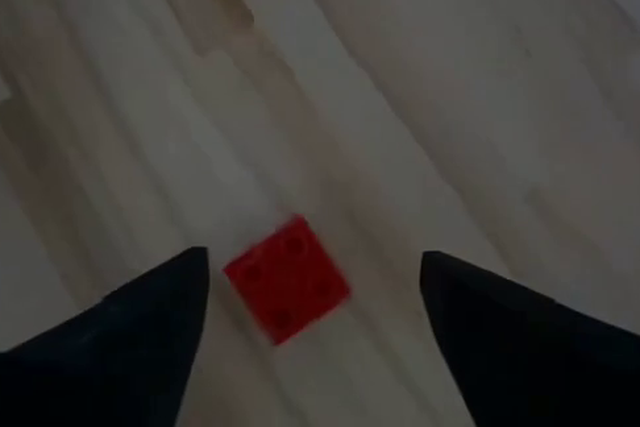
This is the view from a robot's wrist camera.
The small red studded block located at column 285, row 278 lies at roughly 144 millimetres from the camera.
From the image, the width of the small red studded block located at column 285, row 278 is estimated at 32 millimetres.
